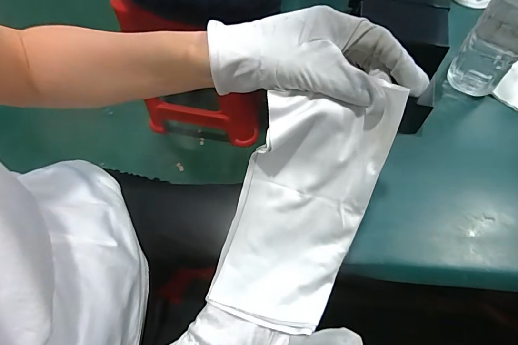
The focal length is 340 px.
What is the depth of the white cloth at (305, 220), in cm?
29.1
